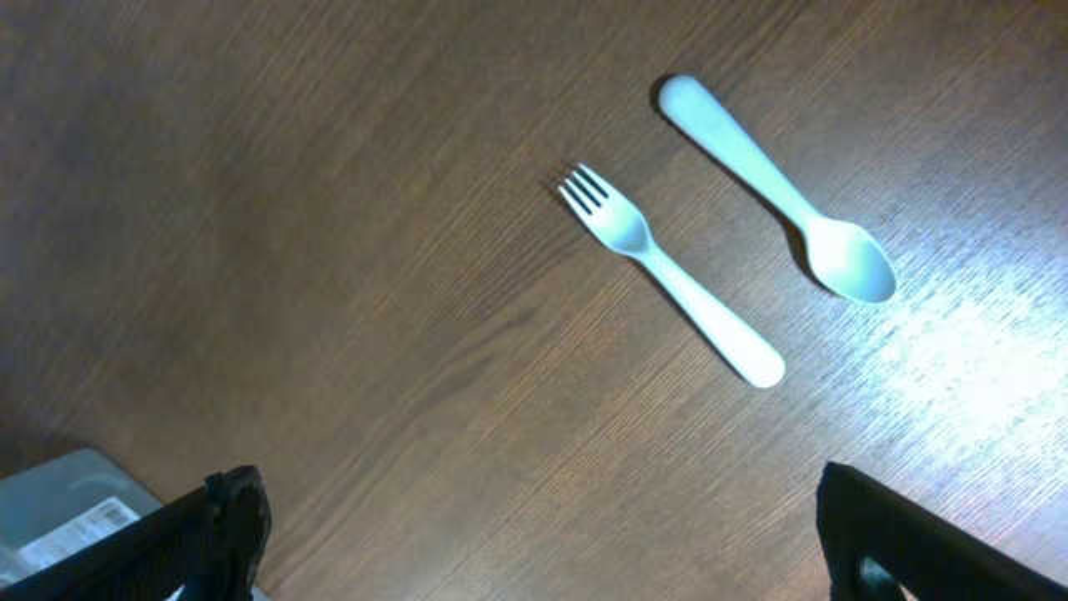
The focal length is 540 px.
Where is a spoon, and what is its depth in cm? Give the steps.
Location: (851, 266)
Edges: (667, 80), (886, 300)
Size in pixels = sqrt((886 - 667)**2 + (300 - 80)**2) = 310 px
Real size ~ 16.1 cm
Depth = focal length * real size / size in pixels = 540 * 16.1 / 310 = 28.0 cm
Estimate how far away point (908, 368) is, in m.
0.296
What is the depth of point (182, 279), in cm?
32.3
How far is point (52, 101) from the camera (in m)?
0.313
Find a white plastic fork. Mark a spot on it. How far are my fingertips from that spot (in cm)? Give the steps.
Where the fingertips would meet: at (528, 497), depth ~ 9.5 cm
White plastic fork: at (609, 216), depth ~ 29.2 cm
Ahead = object depth - fingertip depth = 29.2 - 9.5 = 19.7 cm
Right of the fingertips ~ 4.4 cm
Down from the fingertips ~ -7.9 cm
Total distance = sqrt(ahead**2 + right**2 + down**2) = sqrt(19.7**2 + 4.4**2 + (-7.9)**2) = 21.7 cm
